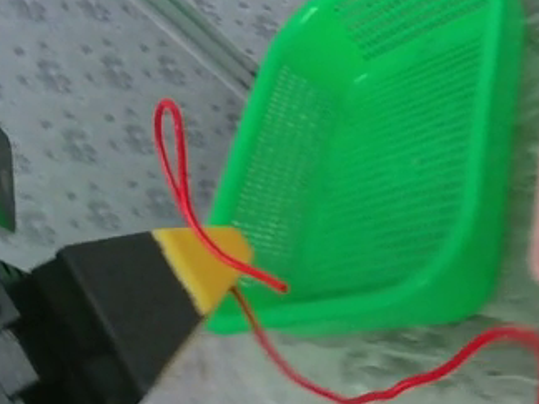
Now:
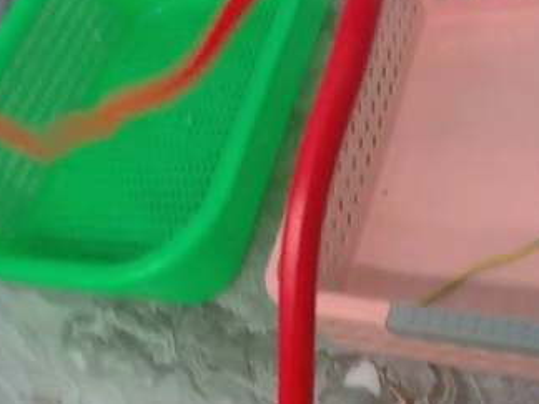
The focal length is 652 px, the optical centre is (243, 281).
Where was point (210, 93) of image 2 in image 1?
[429, 134]
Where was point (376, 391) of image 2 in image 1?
out of view
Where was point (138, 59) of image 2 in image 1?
[355, 124]
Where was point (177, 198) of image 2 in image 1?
[420, 232]
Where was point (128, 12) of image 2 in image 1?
[337, 88]
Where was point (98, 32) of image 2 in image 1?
[316, 112]
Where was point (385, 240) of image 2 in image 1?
out of view
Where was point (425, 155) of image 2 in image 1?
out of view
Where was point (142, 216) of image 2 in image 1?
[391, 255]
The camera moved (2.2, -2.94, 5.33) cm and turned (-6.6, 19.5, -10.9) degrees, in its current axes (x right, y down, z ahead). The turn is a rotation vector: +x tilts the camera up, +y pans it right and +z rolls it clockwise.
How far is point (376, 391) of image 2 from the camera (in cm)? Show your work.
In image 1: out of view, so can't triangulate
Depth ≈ 35.6 cm
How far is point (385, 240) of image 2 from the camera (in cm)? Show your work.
In image 1: out of view, so can't triangulate
Depth ≈ 39.7 cm
